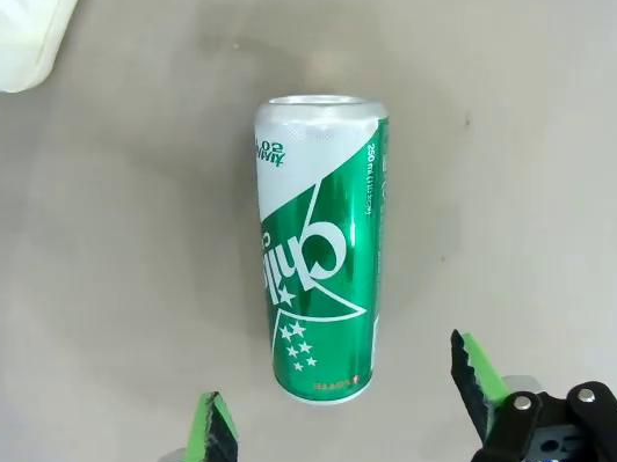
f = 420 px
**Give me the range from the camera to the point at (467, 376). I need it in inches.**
around 4.4 inches

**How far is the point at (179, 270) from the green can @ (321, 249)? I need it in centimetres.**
around 8.9 centimetres

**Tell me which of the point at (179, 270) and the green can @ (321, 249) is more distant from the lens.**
the point at (179, 270)

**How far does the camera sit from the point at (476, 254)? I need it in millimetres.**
around 223 millimetres

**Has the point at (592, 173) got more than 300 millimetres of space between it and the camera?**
no

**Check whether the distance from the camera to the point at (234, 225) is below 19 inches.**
yes

